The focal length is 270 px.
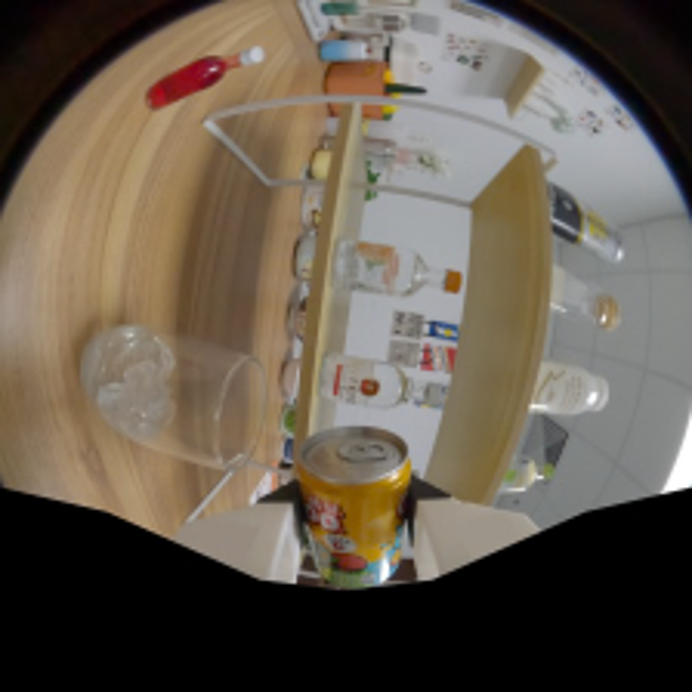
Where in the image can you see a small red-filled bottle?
(202,78)

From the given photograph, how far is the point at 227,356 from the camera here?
0.119 metres

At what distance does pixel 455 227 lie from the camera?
71.66 inches

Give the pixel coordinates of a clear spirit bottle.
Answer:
[387,270]

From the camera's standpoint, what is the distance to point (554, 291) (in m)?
0.177

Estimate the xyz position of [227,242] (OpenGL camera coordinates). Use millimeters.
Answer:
(-150, 133, -298)

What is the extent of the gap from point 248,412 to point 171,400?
0.196 ft

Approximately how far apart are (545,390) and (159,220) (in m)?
0.367

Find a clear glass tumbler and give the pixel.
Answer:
(174, 390)

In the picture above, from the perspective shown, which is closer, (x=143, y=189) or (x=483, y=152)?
(x=143, y=189)

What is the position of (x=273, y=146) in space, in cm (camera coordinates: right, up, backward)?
(-11.8, 32.7, -33.4)

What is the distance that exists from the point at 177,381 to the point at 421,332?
197.3 cm

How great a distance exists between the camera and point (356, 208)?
0.918ft

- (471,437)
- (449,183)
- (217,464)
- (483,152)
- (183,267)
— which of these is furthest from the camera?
(449,183)

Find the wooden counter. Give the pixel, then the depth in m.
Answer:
[140, 233], 0.156 m

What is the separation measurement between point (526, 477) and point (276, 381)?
52.4cm

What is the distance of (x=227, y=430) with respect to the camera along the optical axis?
0.491 feet

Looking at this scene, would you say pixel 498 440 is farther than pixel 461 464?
No

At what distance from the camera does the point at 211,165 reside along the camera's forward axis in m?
0.215

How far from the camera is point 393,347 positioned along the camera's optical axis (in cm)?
200.1

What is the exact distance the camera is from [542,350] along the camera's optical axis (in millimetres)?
165

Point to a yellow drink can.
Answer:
(356, 502)
